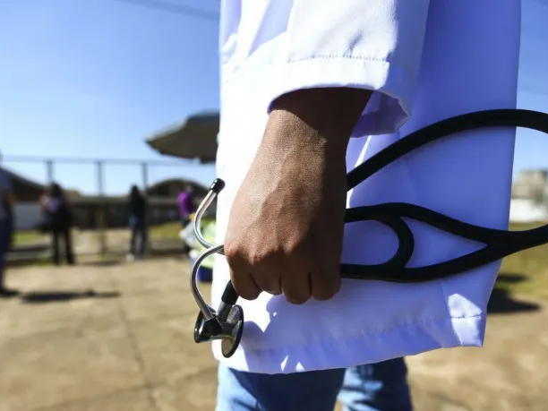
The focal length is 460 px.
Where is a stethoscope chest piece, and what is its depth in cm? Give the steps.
Location: (221, 329)
Edge pixels: (194, 331), (242, 329)
Apparent span = sqrt((242 - 194)^2 + (331 - 329)^2) = 48 px
Real span: about 4.4 cm
Depth = focal length * real span / apparent span = 460 * 4.4 / 48 = 42.2 cm
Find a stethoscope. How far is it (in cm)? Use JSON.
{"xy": [396, 213], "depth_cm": 40.2}
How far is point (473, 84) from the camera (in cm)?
40.6
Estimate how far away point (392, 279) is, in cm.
39.3
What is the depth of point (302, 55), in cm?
36.2
